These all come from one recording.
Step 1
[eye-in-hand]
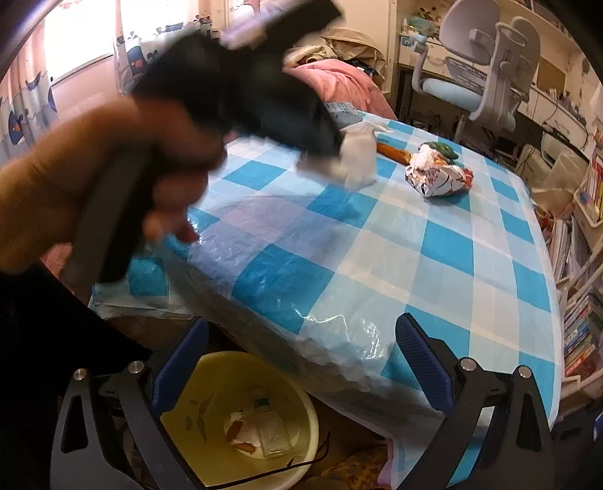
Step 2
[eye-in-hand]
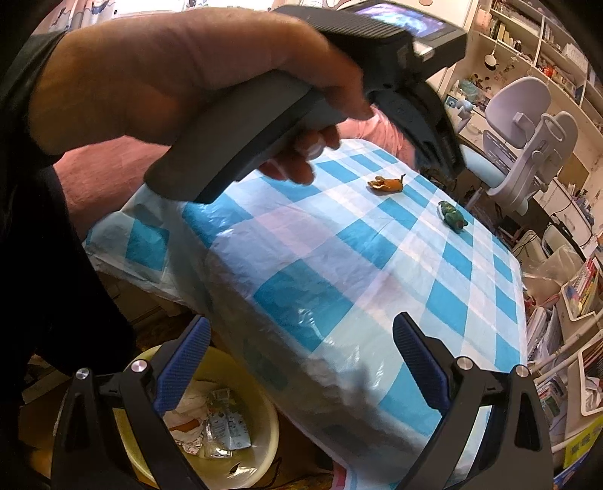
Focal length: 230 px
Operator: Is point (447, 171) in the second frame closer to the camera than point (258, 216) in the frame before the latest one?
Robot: yes
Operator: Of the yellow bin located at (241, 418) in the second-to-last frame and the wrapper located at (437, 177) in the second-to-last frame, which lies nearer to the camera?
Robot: wrapper
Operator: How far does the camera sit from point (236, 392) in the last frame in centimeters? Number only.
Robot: 34.5
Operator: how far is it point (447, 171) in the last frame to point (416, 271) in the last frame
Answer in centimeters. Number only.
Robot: 12.4
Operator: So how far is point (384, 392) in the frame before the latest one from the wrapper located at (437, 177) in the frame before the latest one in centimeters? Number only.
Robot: 21.3
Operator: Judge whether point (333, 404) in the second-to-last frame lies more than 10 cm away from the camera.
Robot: yes
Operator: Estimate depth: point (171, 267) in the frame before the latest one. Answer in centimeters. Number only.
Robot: 24.5
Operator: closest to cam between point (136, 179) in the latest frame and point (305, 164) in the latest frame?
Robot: point (305, 164) in the latest frame
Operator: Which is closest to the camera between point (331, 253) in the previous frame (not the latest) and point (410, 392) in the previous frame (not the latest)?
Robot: point (410, 392) in the previous frame (not the latest)
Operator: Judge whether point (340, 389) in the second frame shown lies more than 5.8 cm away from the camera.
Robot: yes
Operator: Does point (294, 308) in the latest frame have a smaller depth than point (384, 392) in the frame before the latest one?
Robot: no
